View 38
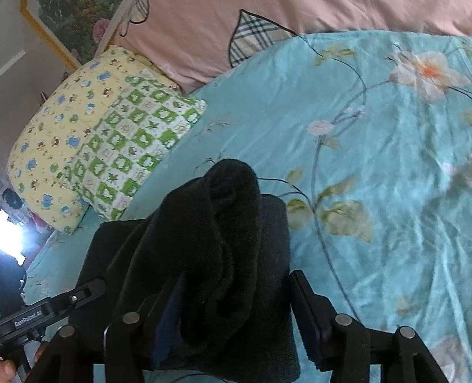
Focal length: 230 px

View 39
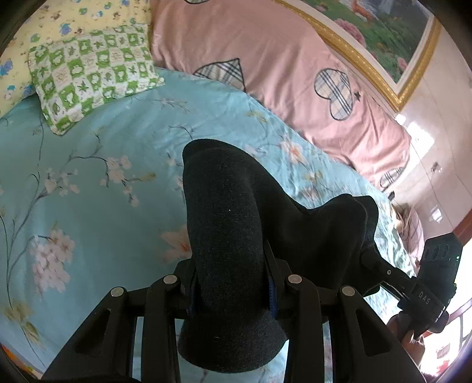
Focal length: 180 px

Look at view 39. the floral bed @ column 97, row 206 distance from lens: 7.1 inches
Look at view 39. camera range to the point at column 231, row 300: 2.9 inches
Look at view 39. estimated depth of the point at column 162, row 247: 7.6 inches
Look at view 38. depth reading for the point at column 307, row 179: 7.9 inches
